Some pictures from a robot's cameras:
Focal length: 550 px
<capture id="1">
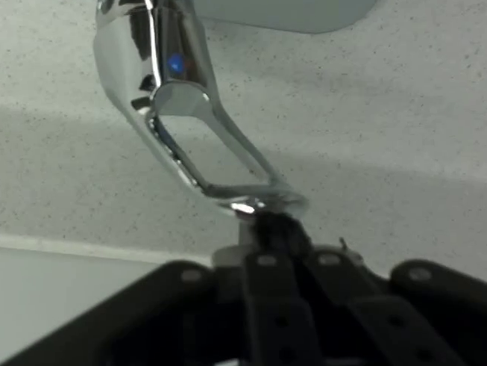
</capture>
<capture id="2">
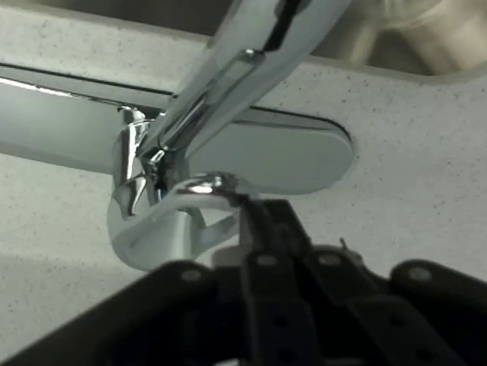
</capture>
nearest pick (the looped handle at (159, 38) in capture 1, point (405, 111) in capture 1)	looped handle at (159, 38) in capture 1
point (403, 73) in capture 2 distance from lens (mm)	337
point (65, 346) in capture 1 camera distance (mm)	95
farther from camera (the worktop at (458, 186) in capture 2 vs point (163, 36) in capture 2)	worktop at (458, 186) in capture 2
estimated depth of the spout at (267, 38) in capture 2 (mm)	147
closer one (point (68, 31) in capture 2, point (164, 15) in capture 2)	point (68, 31) in capture 2
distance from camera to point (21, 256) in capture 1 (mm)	312
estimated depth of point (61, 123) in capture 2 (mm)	304
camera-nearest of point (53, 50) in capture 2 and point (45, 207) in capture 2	point (53, 50) in capture 2
